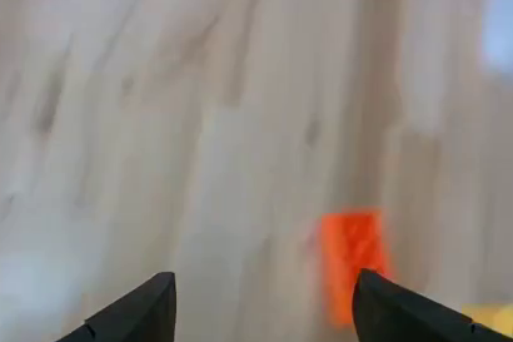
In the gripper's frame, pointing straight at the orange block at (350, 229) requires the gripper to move down.
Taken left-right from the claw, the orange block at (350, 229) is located 0.063 m to the right.
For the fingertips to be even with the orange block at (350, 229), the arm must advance 0.126 m.
